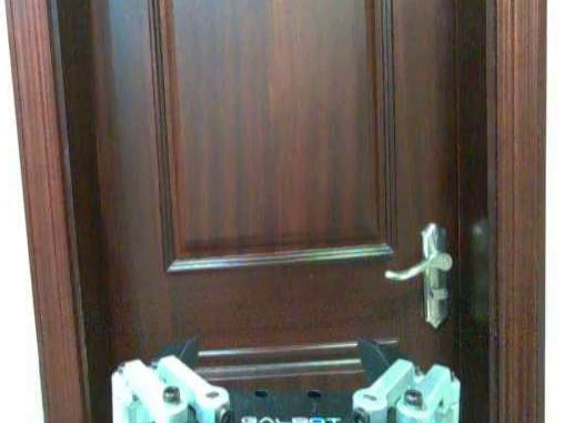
camera to pixel (323, 254) distance pls 68.5 cm
What distance is pixel (58, 296) from the camera at? 57.4 cm
Work out how far pixel (553, 131) is from the camera's viewpoint. 59.0 cm
Distance of pixel (336, 339) from the lens? 68.8 cm
